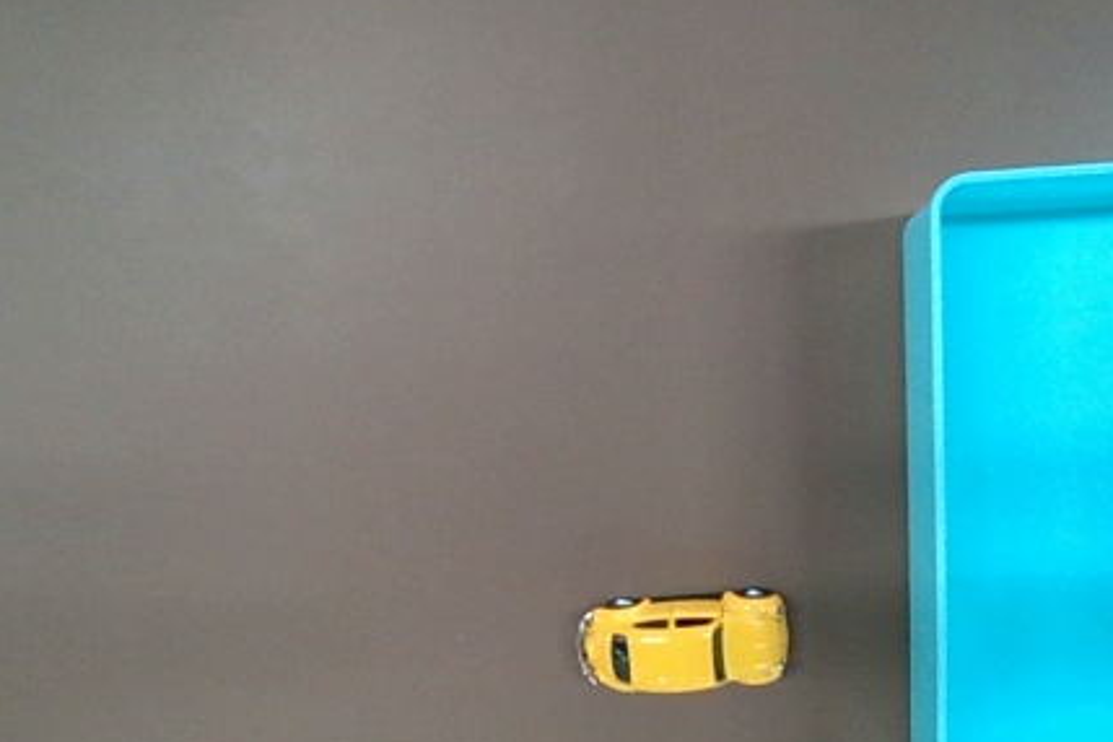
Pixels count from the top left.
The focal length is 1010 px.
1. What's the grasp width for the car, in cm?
4.7
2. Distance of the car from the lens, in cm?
50.2
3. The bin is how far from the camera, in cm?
45.1
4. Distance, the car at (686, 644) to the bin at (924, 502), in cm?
13.8
